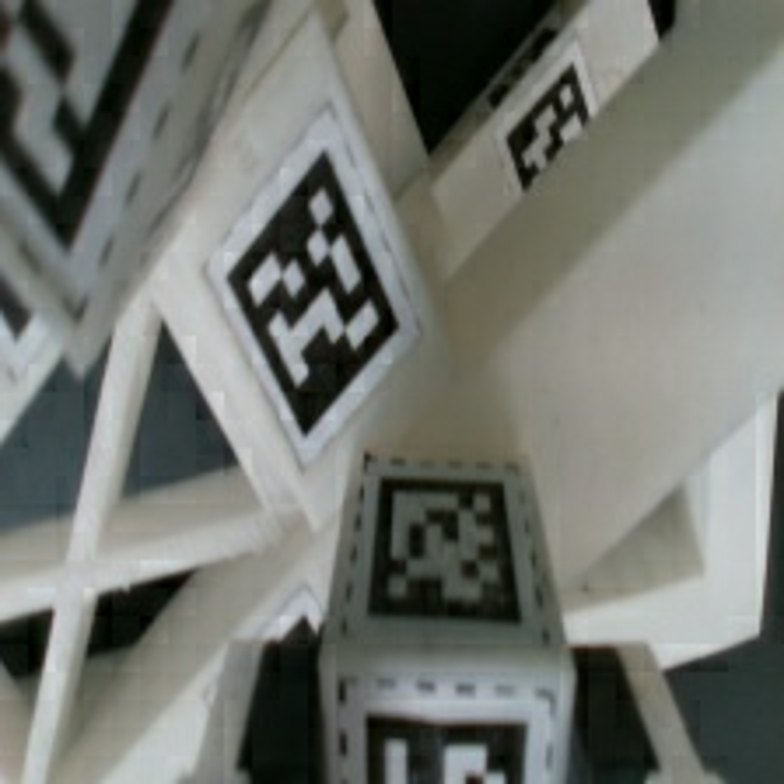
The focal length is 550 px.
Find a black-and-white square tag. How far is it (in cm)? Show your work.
Location: (309, 285)
Opposite edges: (237, 329), (389, 250)
Apparent size = √((389 − 237)² + (329 − 250)²) = 171 px
True size ≈ 2.4 cm
Distance = focal length × true size ÷ apparent size = 550 × 2.4 ÷ 171 = 7.7 cm
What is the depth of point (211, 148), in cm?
7.6
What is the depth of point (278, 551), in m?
0.097
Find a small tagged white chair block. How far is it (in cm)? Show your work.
Location: (446, 649)
Opposite edges: (327, 621), (558, 621)
Apparent size = 558 − 327 = 231 px
True size ≈ 2.7 cm
Distance = focal length × true size ÷ apparent size = 550 × 2.7 ÷ 231 = 6.4 cm
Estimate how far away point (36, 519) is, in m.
0.207
